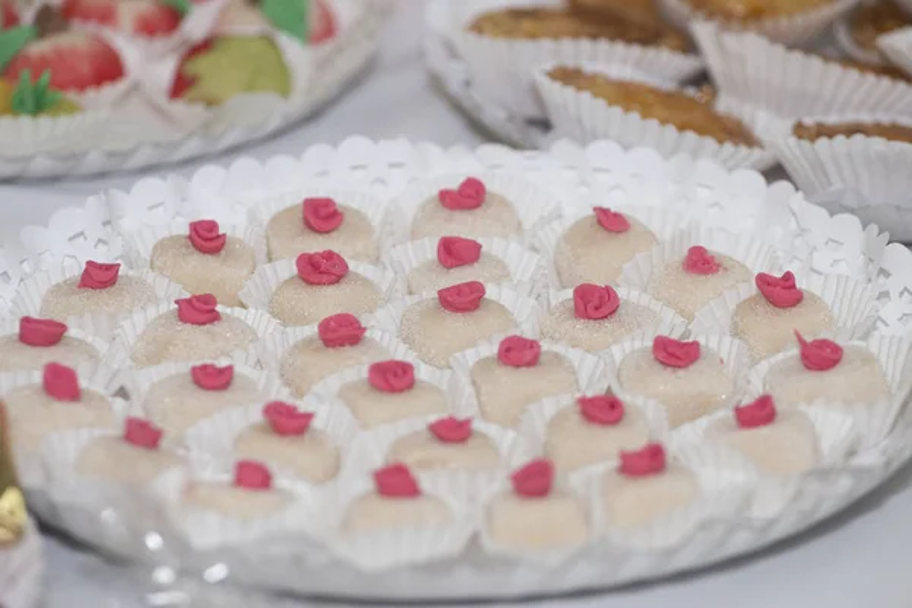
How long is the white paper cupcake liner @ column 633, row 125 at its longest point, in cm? 7.5 cm.
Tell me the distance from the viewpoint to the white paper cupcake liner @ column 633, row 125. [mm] 617 mm.
